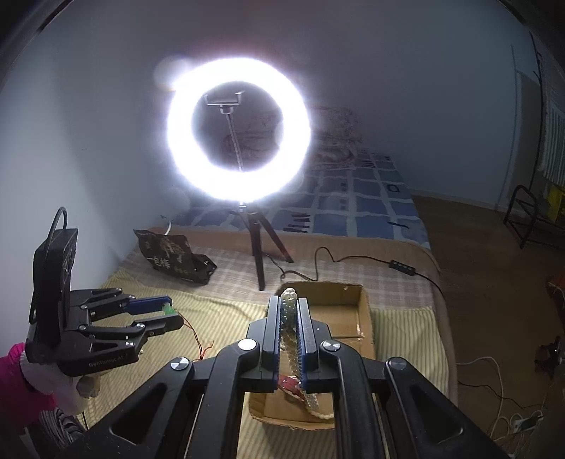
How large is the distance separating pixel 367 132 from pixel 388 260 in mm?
1206

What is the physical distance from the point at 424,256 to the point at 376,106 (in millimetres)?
1213

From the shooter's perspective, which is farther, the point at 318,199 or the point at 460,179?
the point at 460,179

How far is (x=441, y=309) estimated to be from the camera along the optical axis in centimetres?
38.5

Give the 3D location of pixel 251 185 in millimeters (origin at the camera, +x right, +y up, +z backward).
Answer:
(-60, 112, -395)

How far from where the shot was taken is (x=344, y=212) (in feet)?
2.481

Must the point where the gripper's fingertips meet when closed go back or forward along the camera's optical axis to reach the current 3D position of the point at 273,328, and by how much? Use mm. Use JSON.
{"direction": "back", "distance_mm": 37}

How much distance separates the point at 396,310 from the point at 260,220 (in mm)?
348

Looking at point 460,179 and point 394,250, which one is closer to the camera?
point 394,250

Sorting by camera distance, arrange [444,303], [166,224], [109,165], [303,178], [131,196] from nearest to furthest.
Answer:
[444,303]
[109,165]
[131,196]
[166,224]
[303,178]

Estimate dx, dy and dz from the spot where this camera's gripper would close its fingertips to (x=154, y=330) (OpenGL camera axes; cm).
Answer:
(-12.5, -4.5, -4.1)

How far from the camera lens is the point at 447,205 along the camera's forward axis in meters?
1.343

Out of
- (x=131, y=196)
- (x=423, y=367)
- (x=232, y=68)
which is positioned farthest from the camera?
(x=131, y=196)

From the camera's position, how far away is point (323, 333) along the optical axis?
0.290 feet

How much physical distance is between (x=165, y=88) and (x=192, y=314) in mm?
930

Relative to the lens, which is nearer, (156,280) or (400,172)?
(156,280)

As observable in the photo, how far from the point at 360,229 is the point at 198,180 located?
0.499m

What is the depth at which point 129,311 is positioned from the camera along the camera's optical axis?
0.619ft

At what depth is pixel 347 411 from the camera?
46 millimetres

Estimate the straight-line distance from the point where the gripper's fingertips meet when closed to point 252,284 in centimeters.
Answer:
39.8

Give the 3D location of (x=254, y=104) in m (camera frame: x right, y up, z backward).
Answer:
(-0.184, 0.874, -1.138)

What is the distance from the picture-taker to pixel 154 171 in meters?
0.746

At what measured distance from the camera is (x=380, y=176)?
102.6 cm

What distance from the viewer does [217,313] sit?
448 millimetres

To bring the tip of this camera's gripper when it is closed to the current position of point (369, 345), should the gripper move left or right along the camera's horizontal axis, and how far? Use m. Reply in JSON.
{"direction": "right", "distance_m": 0.138}

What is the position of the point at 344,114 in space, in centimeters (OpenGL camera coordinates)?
(30.6, 66.6, -92.8)

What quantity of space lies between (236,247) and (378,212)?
51.4 centimetres
